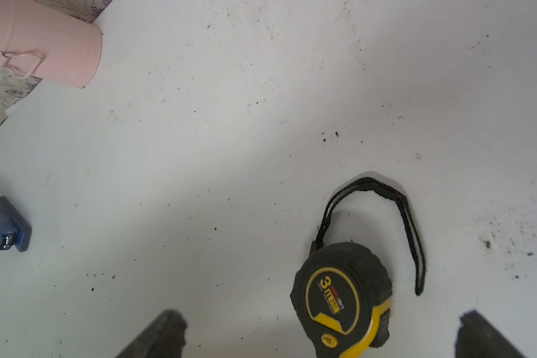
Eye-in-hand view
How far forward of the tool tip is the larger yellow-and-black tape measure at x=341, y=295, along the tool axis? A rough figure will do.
approximately 0.08 metres
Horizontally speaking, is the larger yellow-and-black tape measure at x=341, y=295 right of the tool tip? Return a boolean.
true
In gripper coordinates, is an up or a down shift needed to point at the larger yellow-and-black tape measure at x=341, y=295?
down
